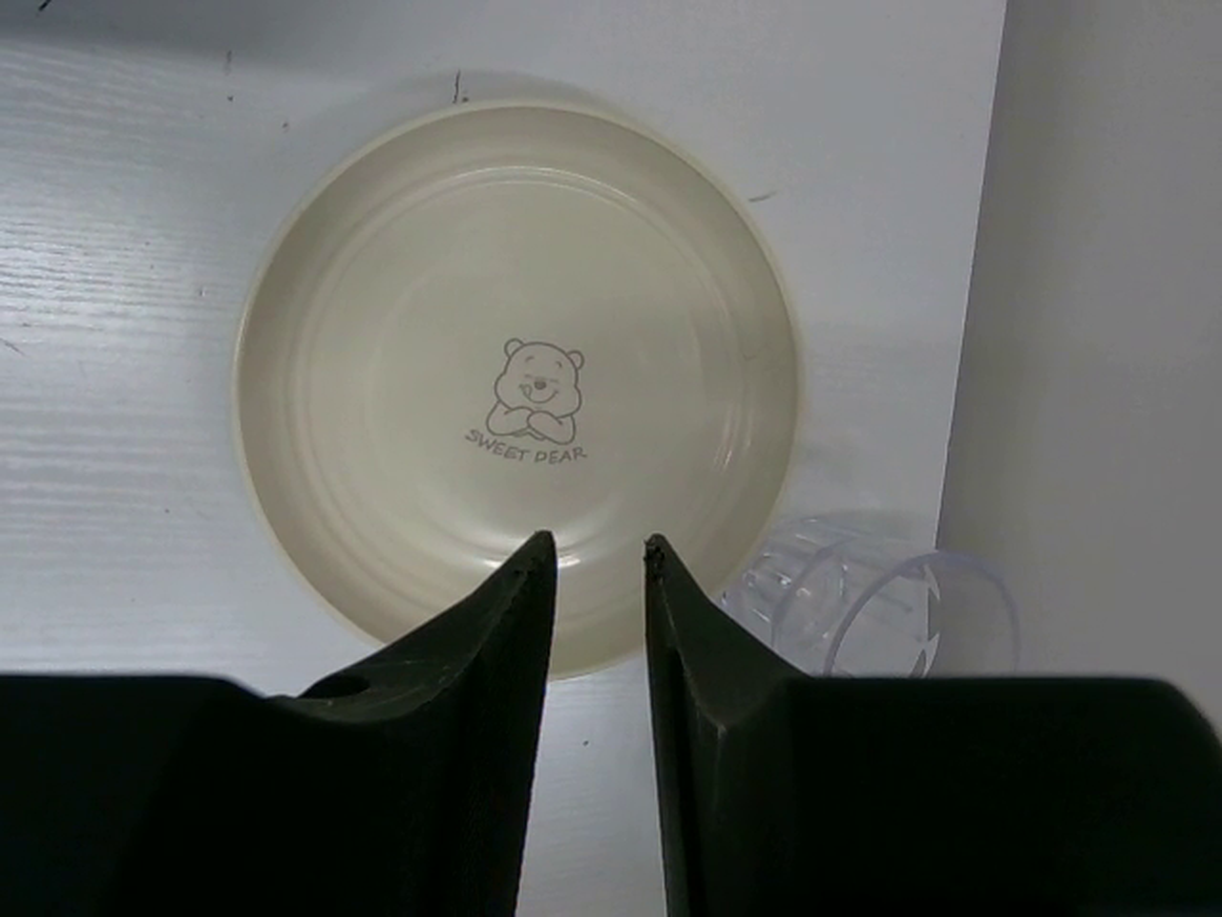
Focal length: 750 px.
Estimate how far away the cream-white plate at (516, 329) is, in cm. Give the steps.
True size ~ 20.2 cm
Edge pixels: (244, 326), (793, 436)
Size in the image = sqrt((793 - 244)**2 + (436 - 326)**2) = 560 px
Depth = focal length * true size / size in the image = 750 * 20.2 / 560 = 27.1 cm
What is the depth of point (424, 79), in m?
0.25
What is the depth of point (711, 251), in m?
0.29
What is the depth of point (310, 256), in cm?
24.1
